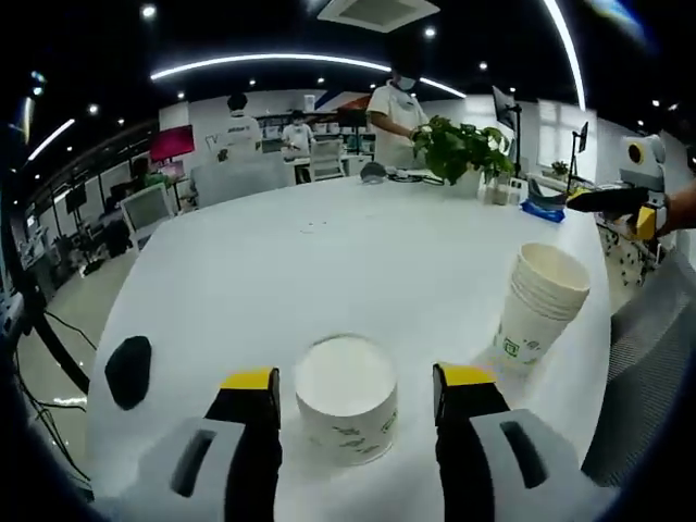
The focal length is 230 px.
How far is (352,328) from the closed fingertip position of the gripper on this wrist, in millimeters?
120

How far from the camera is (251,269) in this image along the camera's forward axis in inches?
14.25

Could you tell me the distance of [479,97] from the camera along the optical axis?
3989 mm

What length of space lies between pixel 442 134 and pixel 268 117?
5.02 meters

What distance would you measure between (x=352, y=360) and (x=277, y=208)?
2.206 feet

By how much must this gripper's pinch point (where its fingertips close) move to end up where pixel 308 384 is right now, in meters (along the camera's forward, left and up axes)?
(-0.026, 0.019, -0.009)

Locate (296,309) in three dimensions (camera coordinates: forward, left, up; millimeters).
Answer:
(272, 70, -60)

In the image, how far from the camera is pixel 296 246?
43.5cm

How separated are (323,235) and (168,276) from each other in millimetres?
343

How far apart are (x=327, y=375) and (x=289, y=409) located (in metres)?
0.10

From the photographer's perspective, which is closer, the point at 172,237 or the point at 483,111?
the point at 172,237

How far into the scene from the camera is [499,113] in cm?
142.7

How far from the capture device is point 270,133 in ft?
14.19

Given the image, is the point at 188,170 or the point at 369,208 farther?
the point at 188,170

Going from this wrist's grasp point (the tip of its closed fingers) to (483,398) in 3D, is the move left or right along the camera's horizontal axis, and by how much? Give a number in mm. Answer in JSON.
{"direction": "right", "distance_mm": 51}

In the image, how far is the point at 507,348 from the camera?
165 mm

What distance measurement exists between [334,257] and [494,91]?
2193mm

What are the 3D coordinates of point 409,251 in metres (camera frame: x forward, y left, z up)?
(0.395, -0.099, 0.016)

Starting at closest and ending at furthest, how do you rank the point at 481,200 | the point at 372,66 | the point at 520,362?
the point at 520,362, the point at 481,200, the point at 372,66

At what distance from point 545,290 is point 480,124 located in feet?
20.16

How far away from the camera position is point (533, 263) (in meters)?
0.16

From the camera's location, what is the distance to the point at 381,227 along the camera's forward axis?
503 mm

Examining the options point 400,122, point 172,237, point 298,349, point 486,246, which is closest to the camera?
point 298,349

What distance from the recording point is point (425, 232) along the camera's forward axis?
1.550 feet

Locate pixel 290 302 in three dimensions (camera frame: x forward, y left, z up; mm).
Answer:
(284, 80, -54)

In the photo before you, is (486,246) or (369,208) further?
(369,208)

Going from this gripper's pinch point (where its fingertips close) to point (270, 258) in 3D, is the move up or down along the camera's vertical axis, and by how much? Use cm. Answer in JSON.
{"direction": "up", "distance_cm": 5.5}
